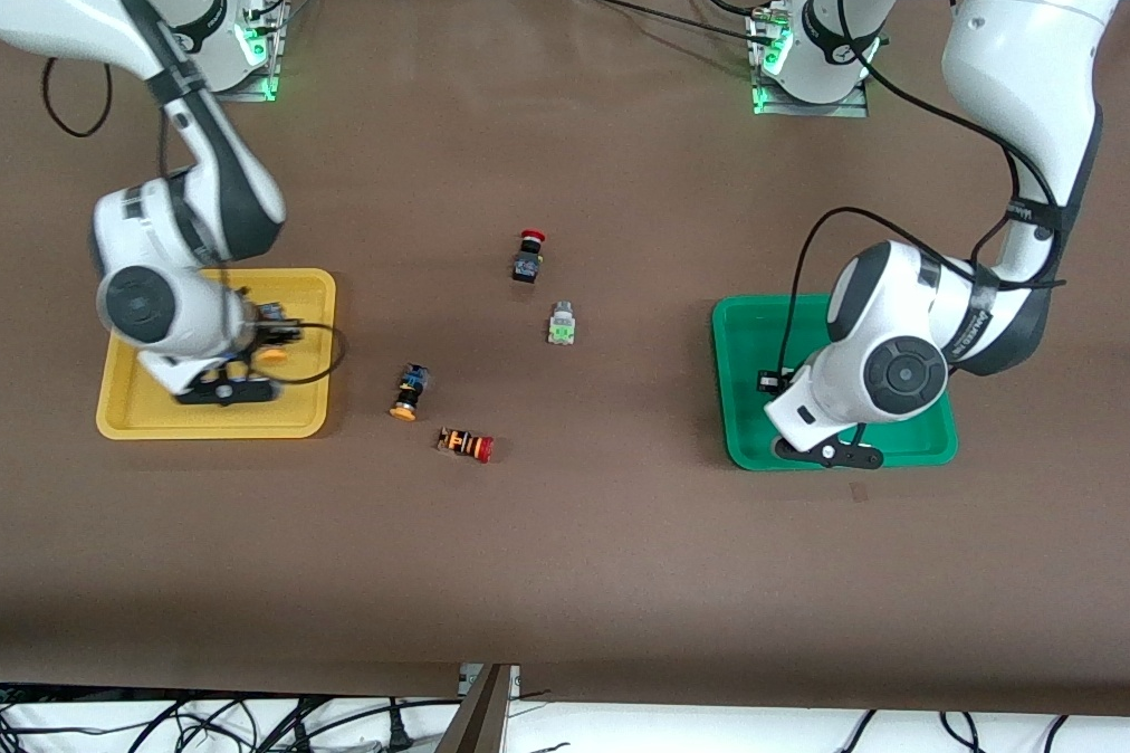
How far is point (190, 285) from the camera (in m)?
0.689
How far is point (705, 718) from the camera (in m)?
0.952
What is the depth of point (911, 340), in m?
0.629
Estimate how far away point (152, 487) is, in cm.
104.3
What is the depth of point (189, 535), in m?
1.021
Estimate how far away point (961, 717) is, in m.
0.952
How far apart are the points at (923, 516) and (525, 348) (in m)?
0.616
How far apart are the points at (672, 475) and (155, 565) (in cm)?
73.6
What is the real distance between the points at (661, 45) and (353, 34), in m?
0.548
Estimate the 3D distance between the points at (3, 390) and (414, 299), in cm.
62.7
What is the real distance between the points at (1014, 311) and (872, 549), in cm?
47.8
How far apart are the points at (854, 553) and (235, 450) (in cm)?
88.9
